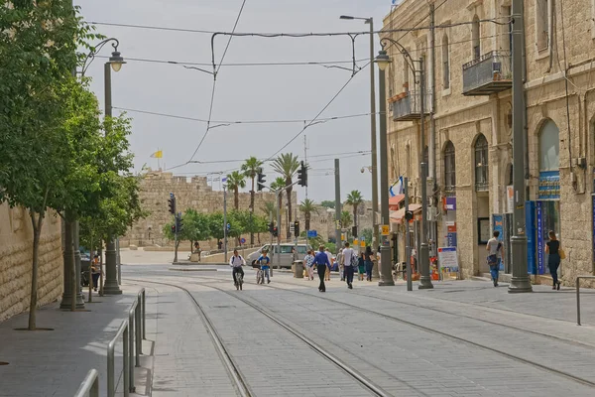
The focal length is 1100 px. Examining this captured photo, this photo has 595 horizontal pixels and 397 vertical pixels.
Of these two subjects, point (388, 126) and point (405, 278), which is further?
point (388, 126)

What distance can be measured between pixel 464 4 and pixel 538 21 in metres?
7.77

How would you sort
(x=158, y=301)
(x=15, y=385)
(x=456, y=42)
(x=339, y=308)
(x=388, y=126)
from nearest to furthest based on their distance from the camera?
1. (x=15, y=385)
2. (x=339, y=308)
3. (x=158, y=301)
4. (x=456, y=42)
5. (x=388, y=126)

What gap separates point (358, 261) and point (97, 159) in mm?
23532

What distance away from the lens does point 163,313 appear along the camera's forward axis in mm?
26156

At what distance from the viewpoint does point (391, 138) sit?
5438cm

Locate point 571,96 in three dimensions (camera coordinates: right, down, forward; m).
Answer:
(7.80, -2.89, 31.16)

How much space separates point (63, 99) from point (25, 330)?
5.57m

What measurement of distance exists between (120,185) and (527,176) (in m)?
14.3

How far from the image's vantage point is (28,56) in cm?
1288

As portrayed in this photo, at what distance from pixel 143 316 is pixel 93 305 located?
40.9 feet

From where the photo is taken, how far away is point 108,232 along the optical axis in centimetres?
3216

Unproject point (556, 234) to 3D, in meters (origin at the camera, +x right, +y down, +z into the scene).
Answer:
(7.83, 1.09, 33.06)

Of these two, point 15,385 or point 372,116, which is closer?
point 15,385

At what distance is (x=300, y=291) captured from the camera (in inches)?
1427

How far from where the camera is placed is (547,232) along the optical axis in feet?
111

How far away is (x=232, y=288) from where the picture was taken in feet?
134

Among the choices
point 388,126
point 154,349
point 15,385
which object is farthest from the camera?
point 388,126

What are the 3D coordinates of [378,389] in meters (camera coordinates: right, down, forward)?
(0.86, 2.04, 11.69)

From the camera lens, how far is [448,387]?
38.8 feet

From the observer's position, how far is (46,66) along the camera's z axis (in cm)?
1392

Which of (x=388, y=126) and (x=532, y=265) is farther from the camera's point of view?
(x=388, y=126)

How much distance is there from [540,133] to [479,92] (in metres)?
4.32
